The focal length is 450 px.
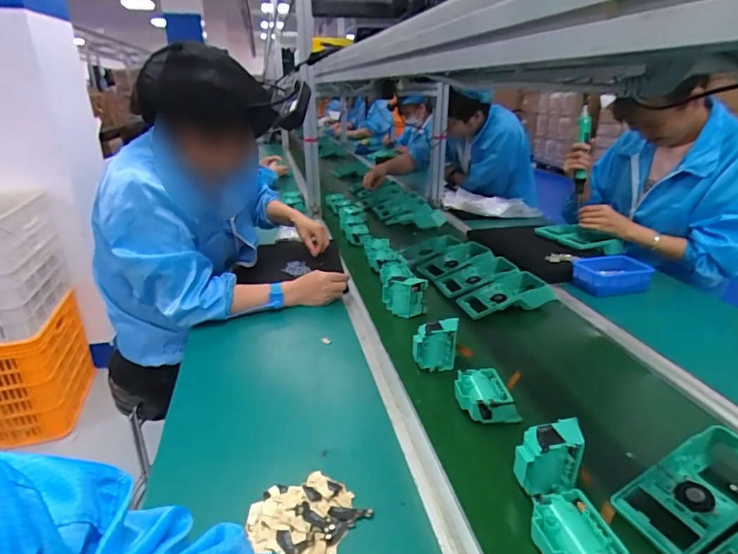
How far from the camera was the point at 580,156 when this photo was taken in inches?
49.44

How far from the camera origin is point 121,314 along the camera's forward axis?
3.057 ft

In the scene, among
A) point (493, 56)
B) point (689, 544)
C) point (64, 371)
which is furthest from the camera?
point (64, 371)

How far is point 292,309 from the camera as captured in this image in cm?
89.0

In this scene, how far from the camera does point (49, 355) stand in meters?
1.517

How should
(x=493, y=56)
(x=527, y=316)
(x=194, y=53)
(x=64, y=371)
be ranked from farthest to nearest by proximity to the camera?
(x=64, y=371) → (x=527, y=316) → (x=194, y=53) → (x=493, y=56)

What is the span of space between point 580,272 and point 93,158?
1764 mm

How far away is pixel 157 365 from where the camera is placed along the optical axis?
94.1 centimetres

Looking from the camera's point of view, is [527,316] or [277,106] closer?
[277,106]

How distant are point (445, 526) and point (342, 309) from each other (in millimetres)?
487

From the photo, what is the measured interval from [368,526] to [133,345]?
2.312 feet

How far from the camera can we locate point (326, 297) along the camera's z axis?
92.2 centimetres

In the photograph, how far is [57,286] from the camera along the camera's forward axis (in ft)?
5.498

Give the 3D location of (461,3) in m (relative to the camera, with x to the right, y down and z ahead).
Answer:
(0.085, -0.251, 0.415)

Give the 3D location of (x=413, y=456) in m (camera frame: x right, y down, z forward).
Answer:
(0.054, 0.218, 0.547)

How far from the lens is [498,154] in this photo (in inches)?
72.52

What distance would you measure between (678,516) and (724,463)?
5.18 inches

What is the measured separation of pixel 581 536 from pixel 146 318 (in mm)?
825

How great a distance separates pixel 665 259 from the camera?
3.981 feet

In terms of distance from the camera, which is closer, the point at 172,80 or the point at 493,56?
the point at 493,56

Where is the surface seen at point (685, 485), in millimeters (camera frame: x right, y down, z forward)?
(343, 226, 489)

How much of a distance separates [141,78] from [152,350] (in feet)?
1.725

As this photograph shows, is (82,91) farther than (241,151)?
Yes
